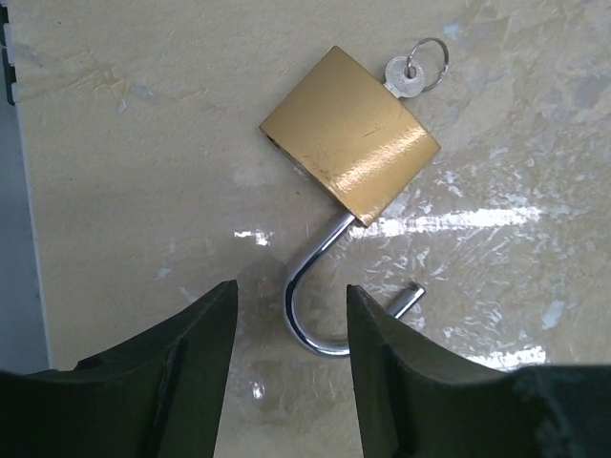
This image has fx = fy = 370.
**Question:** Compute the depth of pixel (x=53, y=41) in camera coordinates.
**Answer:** about 17.1 cm

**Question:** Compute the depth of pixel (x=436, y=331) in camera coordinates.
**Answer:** about 18.3 cm

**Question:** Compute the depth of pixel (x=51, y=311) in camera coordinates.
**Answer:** about 17.5 cm

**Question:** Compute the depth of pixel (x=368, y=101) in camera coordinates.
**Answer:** about 16.2 cm

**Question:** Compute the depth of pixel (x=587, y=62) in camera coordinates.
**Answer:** about 18.3 cm

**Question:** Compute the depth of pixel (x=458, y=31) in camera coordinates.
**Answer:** about 17.9 cm

